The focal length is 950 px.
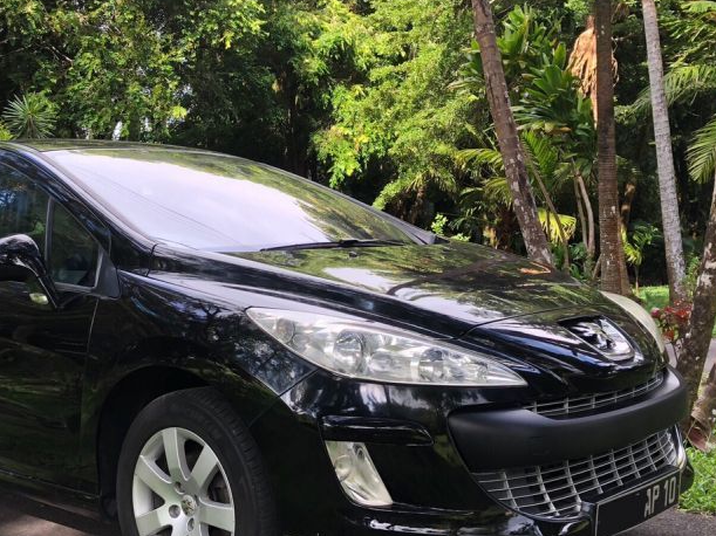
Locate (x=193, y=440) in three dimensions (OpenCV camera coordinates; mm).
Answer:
(-499, 526, 2861)

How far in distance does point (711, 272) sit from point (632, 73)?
63.0ft

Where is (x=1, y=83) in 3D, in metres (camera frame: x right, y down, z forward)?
(-6.75, -3.51, 17.58)

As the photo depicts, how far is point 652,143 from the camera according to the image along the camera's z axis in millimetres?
23650

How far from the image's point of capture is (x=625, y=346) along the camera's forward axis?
312cm

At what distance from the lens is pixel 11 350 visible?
10.8ft

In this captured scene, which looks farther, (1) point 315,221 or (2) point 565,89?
(2) point 565,89

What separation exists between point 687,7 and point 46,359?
644 inches

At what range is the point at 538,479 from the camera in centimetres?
273

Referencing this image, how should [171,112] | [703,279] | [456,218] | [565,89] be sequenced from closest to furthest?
[703,279] < [565,89] < [171,112] < [456,218]

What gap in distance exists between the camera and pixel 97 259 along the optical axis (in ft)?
10.5

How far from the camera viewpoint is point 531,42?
14954 mm

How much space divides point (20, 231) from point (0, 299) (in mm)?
290

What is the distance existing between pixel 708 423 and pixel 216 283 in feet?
10.8

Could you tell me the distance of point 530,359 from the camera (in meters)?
2.77

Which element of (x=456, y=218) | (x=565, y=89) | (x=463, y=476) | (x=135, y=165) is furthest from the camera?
(x=456, y=218)

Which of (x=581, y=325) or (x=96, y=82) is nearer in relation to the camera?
(x=581, y=325)

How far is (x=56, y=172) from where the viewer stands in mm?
3467

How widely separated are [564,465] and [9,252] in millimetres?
1916

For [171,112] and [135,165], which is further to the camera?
[171,112]

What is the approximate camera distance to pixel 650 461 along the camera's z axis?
10.3 ft

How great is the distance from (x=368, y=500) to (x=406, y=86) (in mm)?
18016

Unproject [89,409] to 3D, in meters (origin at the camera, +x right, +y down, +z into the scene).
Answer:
(-0.88, 0.46, 3.06)
